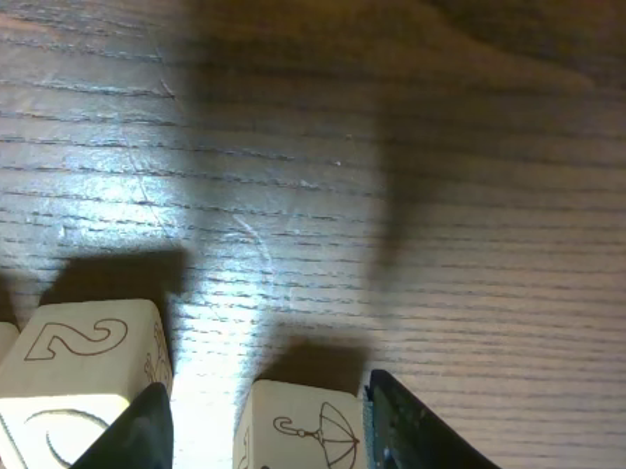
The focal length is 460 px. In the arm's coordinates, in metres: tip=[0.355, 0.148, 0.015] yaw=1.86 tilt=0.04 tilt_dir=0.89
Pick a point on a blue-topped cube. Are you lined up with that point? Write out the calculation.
Blue-topped cube: at (296, 429)
Where the gripper would land: (255, 341)
Offset right in the image: about 0.010 m
Offset up in the image: about -0.013 m
Image right, in the arm's axes = (cos(yaw), sin(yaw)) = (cos(1.86), sin(1.86)) = (-0.285, 0.958)
Image up, in the arm's axes = (-sin(yaw), cos(yaw)) = (-0.958, -0.285)
Move = offset right * image right + offset up * image up = 0.010 * (-0.285, 0.958) + (-0.013) * (-0.958, -0.285) = (0.010, 0.013) m
Target = tip + move = (0.355, 0.148) + (0.010, 0.013) = (0.365, 0.161) m
Distance to move = sqrt(0.010^2 + 0.013^2) = 0.016 m
Lined up (within 0.02 m)? 0.016 < 0.02, so yes
